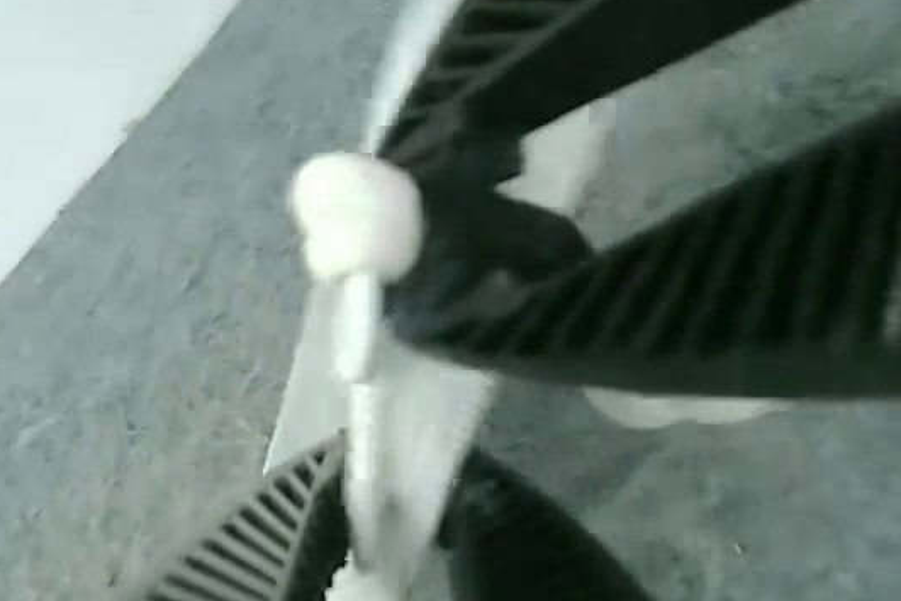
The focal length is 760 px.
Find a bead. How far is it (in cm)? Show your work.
Pixel: (355, 214)
Edges: (354, 271), (357, 152)
Span in pixels = √((357 - 354)² + (271 - 152)²) = 119 px
True span ≈ 1.3 cm
Depth = focal length · true span / span in pixels = 760 · 1.3 / 119 = 8.3 cm
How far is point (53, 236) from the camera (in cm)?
43.5
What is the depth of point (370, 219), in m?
0.083
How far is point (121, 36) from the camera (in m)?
0.427
